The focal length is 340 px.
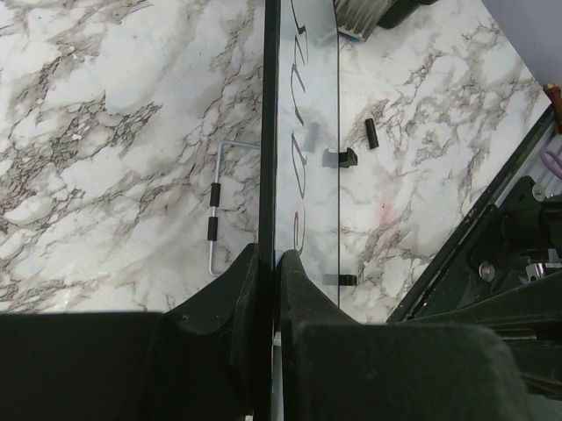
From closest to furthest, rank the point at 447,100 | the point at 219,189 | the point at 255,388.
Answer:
the point at 255,388 < the point at 219,189 < the point at 447,100

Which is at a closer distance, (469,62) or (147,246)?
(147,246)

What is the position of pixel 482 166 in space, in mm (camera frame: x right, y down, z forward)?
(313, -76, 536)

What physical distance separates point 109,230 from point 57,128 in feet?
0.373

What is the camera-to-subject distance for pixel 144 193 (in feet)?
1.182

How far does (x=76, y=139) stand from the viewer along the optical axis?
34.5cm

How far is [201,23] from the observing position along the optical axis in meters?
0.405

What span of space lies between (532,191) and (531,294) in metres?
0.493

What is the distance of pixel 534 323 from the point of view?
0.159 meters

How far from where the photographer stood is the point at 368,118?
472 millimetres

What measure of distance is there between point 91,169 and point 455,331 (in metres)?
0.381

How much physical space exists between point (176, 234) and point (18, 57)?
9.16 inches

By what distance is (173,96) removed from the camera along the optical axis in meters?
0.383

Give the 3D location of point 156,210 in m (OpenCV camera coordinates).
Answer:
(-0.134, -0.005, 0.362)

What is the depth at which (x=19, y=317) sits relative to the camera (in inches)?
1.38

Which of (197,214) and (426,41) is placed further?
(426,41)

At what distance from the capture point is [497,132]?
0.556m
